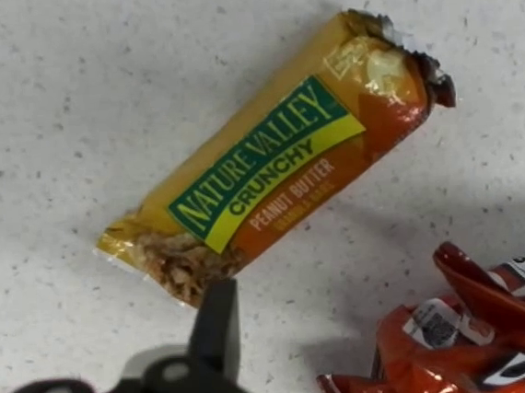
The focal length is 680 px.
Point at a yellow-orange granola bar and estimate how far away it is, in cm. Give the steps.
Location: (270, 158)
Endpoints: (141, 271), (407, 48)
Apparent size = sqrt((407 - 141)^2 + (271 - 48)^2) = 347 px
Physical size: about 11.7 cm
Distance = focal length * physical size / apparent size = 680 * 11.7 / 347 = 22.9 cm
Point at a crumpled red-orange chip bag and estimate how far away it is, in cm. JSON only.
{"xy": [482, 362], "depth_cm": 21.8}
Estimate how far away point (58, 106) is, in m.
0.232
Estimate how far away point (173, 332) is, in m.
0.277
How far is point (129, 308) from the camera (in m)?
0.271
